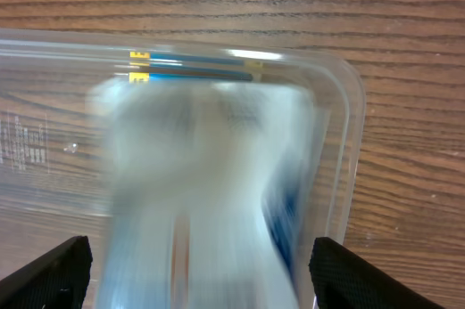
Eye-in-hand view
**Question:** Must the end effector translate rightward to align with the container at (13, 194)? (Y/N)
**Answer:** N

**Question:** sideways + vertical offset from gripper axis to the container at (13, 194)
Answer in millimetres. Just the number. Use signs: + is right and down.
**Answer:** [-147, 59]

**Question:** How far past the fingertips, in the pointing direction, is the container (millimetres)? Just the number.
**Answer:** 121

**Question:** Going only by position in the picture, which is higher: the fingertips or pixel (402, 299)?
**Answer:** the fingertips

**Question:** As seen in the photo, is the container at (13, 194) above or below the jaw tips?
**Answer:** above

